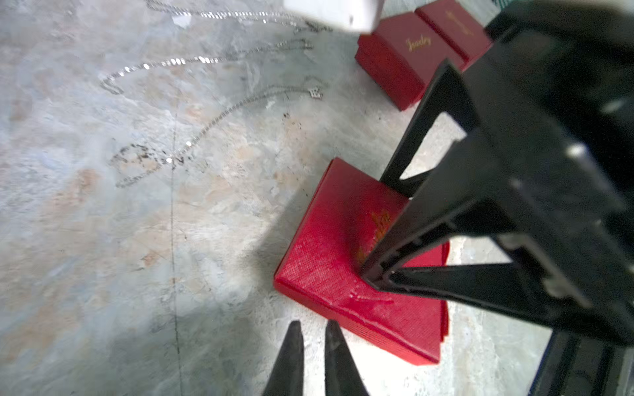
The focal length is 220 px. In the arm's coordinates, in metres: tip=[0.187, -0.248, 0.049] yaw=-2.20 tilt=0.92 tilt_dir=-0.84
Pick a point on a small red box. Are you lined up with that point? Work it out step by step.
Small red box: at (401, 54)
Where the gripper would land if it went straight down: (293, 322)
Error right in the image: about 0.090 m
Error up in the image: about 0.213 m
Image right, in the arm's axes = (cos(yaw), sin(yaw)) = (cos(-2.20), sin(-2.20)) = (-0.589, -0.808)
Image up, in the arm's axes = (-sin(yaw), cos(yaw)) = (0.808, -0.589)
Move = error right * image right + error up * image up = 0.090 * (-0.589, -0.808) + 0.213 * (0.808, -0.589) = (0.119, -0.198) m
New position = tip + move = (0.187, -0.248) + (0.119, -0.198) = (0.306, -0.446) m
Distance to move = sqrt(0.119^2 + (-0.198)^2) = 0.231 m
Lined up (within 0.02 m)? 0.231 >= 0.02, so no
